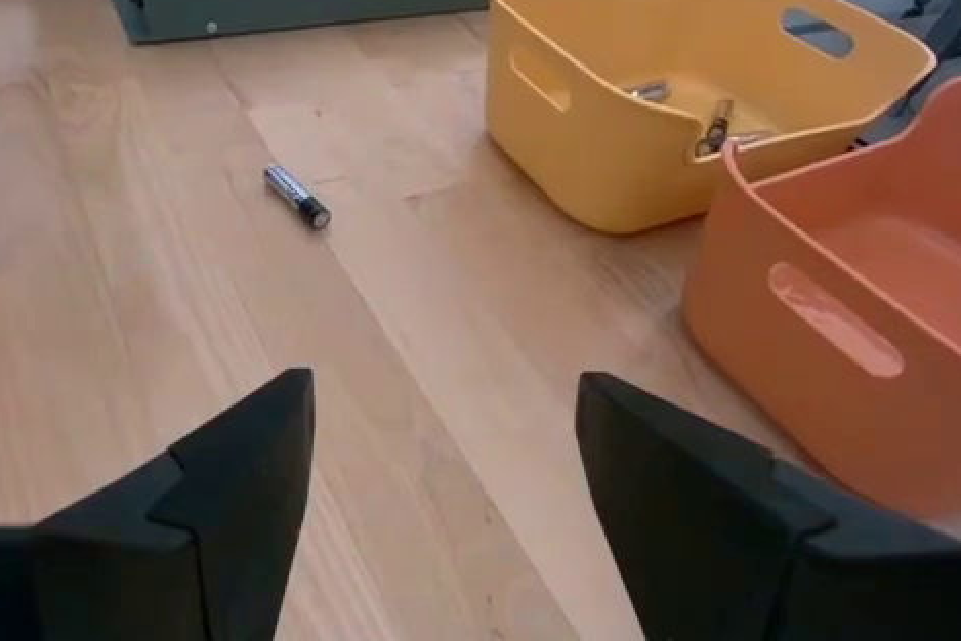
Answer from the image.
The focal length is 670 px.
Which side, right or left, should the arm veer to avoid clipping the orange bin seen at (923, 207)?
left
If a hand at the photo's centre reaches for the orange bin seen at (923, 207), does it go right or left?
right
